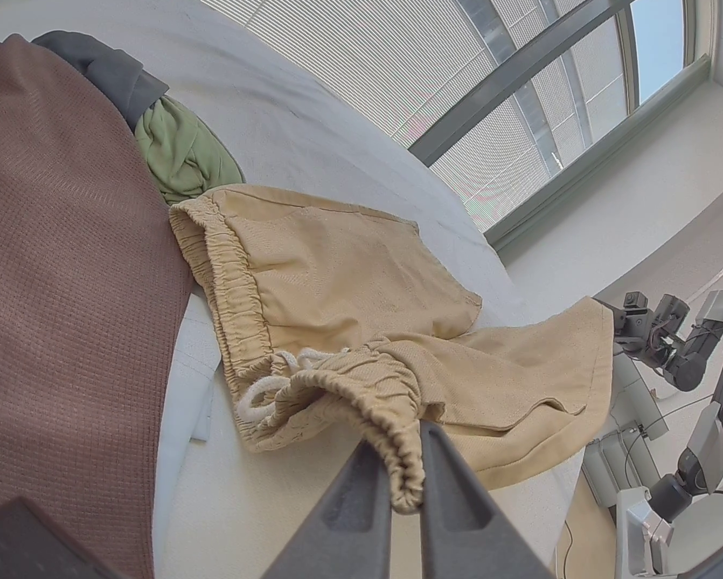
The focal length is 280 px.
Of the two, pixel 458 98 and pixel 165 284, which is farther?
pixel 458 98

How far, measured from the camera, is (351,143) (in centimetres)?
64.7

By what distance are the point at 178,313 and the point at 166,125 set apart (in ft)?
0.539

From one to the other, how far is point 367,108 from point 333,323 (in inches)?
53.06

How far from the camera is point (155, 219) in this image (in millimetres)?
168

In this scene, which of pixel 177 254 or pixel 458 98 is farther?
pixel 458 98

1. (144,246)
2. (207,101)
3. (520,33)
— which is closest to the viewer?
(144,246)

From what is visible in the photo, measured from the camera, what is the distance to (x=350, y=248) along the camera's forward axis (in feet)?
1.019

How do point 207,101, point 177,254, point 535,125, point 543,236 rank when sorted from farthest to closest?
1. point 543,236
2. point 535,125
3. point 207,101
4. point 177,254

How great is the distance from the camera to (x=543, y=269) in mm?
1840

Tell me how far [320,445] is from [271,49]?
110.1 centimetres

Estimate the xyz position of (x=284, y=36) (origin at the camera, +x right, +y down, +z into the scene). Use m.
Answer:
(-0.336, -0.973, 0.838)

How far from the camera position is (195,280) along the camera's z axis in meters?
0.184

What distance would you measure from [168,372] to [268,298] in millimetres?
79

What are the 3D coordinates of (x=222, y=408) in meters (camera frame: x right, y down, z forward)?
(-0.086, 0.072, 0.156)

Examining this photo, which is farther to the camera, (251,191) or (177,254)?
(251,191)

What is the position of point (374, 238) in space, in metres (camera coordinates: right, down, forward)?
(0.018, -0.070, 0.381)

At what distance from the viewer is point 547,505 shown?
308 mm

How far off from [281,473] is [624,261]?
2.260 m

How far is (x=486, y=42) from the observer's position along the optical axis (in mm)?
994

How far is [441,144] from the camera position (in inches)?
53.26

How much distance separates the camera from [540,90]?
3.892 ft

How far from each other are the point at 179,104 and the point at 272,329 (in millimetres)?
231
